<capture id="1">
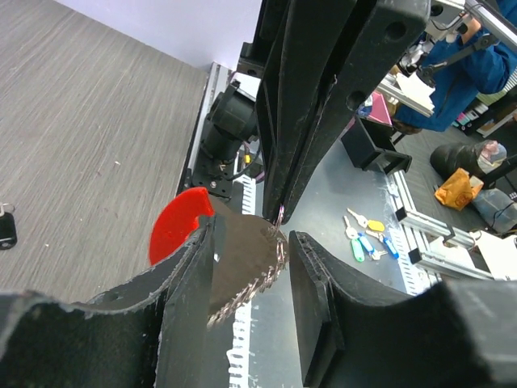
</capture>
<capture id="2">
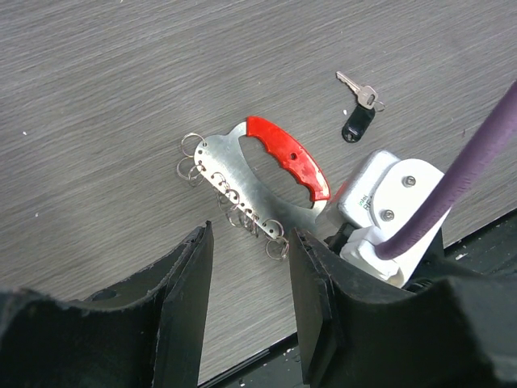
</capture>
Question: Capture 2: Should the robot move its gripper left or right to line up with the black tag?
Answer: right

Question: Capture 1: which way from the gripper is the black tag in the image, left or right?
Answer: left

